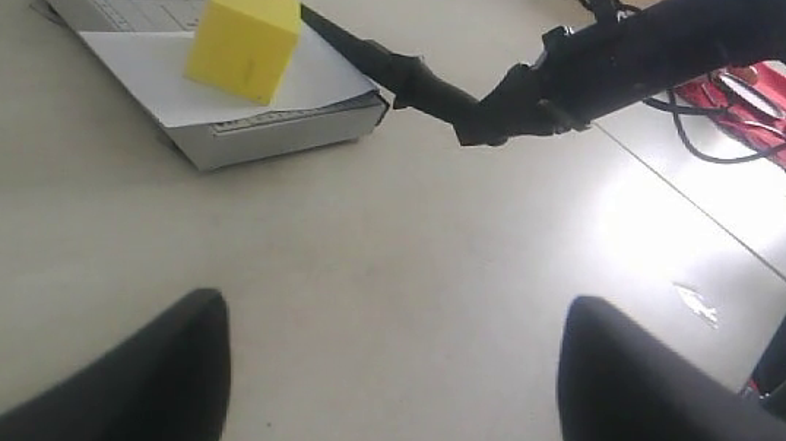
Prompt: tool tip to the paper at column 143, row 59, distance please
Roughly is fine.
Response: roughly 40 centimetres

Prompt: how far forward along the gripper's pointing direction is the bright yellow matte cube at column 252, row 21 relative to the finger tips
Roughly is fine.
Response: roughly 36 centimetres

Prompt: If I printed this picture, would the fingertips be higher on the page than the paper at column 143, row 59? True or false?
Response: false

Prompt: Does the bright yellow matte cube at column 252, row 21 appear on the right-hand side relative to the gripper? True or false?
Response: false

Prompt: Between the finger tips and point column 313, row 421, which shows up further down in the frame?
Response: point column 313, row 421

